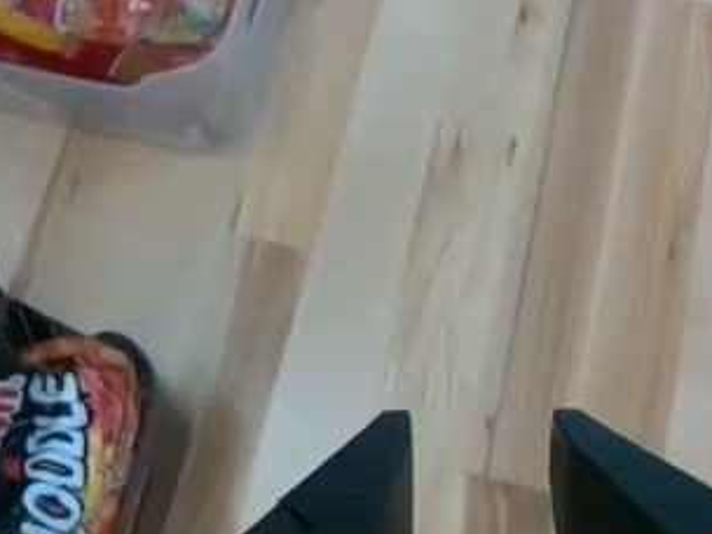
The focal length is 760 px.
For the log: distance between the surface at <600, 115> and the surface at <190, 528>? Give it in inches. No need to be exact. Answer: The distance of the surface at <600, 115> from the surface at <190, 528> is about 11 inches.
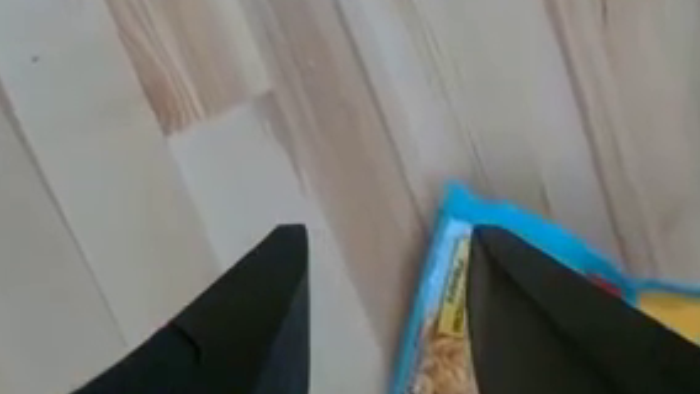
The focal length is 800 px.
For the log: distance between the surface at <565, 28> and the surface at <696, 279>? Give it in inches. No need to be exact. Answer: The distance of the surface at <565, 28> from the surface at <696, 279> is about 5 inches.
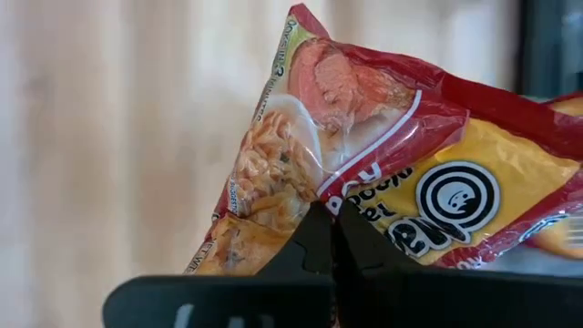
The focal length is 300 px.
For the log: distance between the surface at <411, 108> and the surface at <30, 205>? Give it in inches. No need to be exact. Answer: The distance of the surface at <411, 108> from the surface at <30, 205> is about 7 inches.
